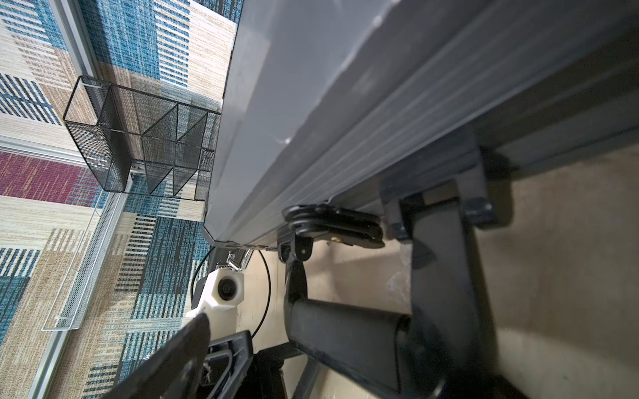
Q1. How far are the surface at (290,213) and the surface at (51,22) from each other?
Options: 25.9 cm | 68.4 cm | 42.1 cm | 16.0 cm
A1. 68.4 cm

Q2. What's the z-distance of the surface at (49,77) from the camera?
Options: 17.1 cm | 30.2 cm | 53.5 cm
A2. 53.5 cm

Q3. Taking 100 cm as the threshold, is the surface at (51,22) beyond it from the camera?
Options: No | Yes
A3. No

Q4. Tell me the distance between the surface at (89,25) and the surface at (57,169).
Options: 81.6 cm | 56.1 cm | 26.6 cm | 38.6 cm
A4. 56.1 cm

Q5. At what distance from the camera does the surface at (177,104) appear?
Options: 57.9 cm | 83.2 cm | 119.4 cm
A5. 57.9 cm

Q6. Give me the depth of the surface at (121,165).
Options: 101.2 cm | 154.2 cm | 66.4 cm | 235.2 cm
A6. 66.4 cm

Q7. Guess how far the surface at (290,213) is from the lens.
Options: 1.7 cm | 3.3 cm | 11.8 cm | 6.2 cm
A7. 11.8 cm

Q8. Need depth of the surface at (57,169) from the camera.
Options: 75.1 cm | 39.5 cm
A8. 75.1 cm

